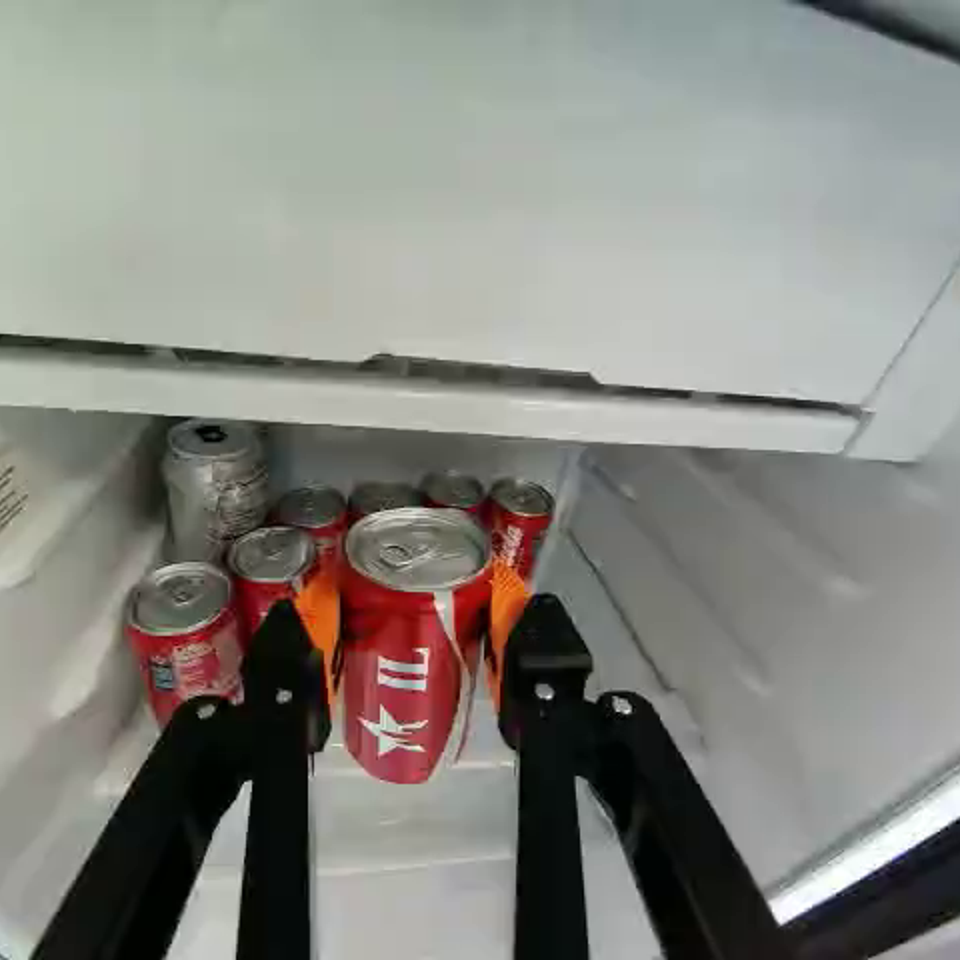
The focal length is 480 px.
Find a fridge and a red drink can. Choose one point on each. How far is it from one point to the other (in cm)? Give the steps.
Fridge: at (789, 549), depth ≈ 28.1 cm
Red drink can: at (447, 489), depth ≈ 39.0 cm
Offset across the image ≈ 19.9 cm
Depth offset = 39.0 - 28.1 = 10.9 cm
Total distance = √(offset across the image² + depth offset²) = √(19.9² + 10.9²) = 22.7 cm
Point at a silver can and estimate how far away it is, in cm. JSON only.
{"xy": [217, 461], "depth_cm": 28.9}
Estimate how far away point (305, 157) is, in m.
0.118
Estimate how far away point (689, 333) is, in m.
0.164
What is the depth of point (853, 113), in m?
0.128
